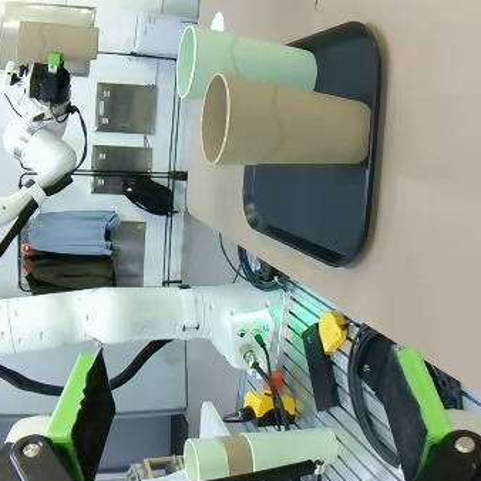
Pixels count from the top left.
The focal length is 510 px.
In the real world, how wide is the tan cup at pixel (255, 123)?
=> About 0.070 m
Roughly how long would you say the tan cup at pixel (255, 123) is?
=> About 0.165 m
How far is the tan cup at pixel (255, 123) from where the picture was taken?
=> About 0.439 m
